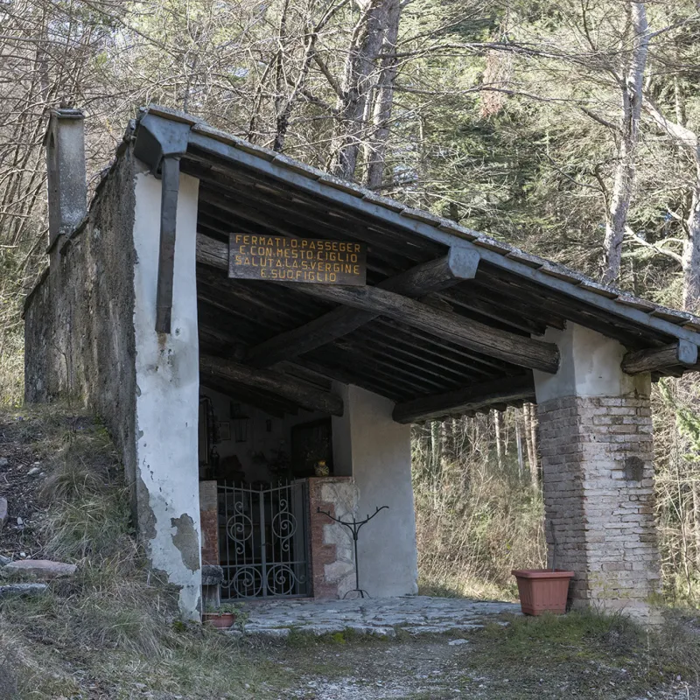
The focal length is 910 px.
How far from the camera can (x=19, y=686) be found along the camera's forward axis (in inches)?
174

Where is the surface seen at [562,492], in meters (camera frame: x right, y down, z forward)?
(1.90, 1.27, 8.11)

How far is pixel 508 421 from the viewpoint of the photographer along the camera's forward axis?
20266 mm

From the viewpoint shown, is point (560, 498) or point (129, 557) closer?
point (129, 557)

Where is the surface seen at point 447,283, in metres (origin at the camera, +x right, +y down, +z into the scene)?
(0.79, -0.53, 7.32)

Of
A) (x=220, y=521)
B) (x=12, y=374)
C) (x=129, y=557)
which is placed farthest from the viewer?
(x=12, y=374)

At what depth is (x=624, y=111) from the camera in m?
15.5

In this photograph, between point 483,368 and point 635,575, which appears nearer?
point 635,575

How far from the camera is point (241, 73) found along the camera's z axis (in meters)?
13.4

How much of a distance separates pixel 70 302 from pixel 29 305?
3.11 meters

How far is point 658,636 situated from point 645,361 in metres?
2.33

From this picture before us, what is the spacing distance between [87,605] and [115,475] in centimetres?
150

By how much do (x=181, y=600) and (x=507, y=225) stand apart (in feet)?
40.3

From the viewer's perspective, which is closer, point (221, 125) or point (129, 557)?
point (129, 557)

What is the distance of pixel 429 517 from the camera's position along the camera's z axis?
17578mm

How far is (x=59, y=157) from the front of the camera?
11.2 meters

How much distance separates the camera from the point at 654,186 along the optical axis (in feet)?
55.0

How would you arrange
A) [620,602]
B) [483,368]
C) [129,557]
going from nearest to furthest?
1. [129,557]
2. [620,602]
3. [483,368]

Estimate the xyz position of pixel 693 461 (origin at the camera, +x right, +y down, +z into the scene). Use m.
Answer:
(5.80, 1.88, 15.32)

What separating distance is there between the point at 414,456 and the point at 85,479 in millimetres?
12729

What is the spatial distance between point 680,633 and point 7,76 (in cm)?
1118

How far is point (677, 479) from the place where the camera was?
15.7m

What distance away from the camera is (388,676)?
6488 millimetres
